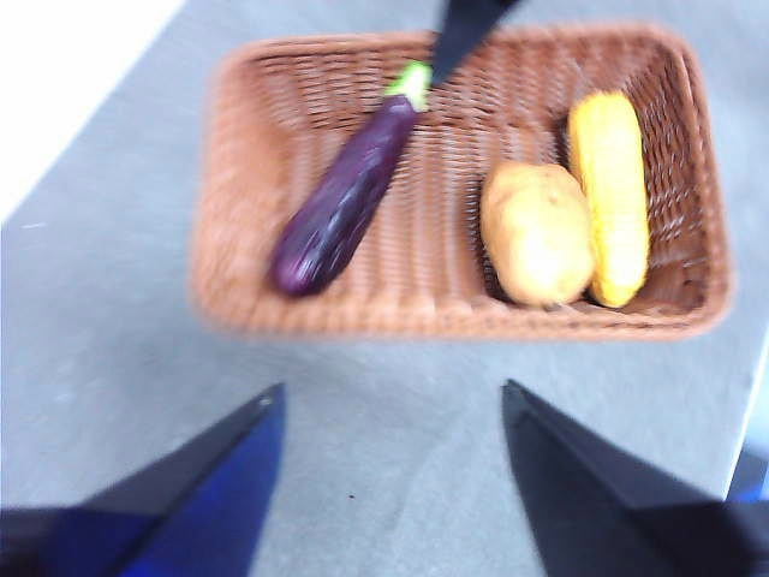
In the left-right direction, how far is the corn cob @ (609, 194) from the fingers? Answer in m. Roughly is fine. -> 0.14 meters to the right
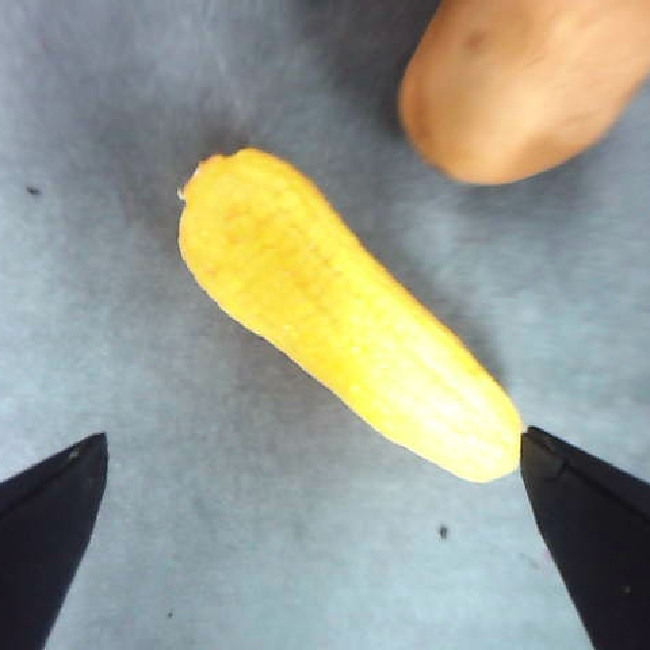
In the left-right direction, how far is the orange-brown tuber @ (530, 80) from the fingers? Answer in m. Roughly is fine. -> 0.05 meters to the right
